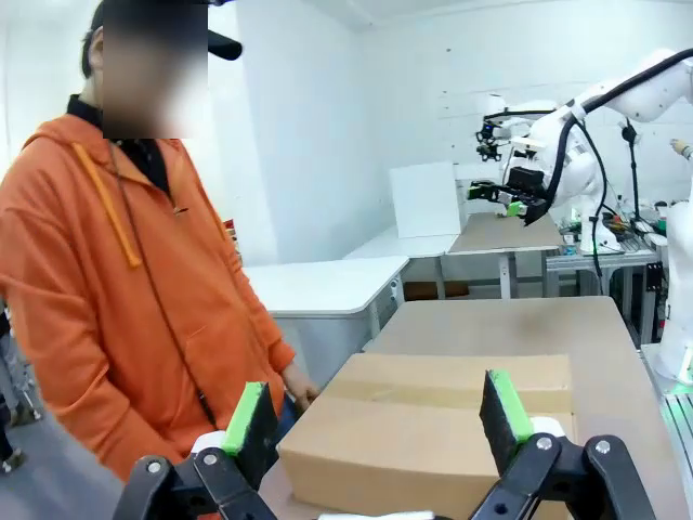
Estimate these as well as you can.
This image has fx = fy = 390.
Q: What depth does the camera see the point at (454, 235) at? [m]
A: 2.104 metres
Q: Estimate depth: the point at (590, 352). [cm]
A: 65.4 centimetres
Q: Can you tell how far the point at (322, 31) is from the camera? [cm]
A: 231.8 centimetres
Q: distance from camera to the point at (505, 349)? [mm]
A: 757 millimetres
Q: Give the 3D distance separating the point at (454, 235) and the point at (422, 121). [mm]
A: 1176 millimetres
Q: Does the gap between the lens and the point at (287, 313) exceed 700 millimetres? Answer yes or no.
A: yes
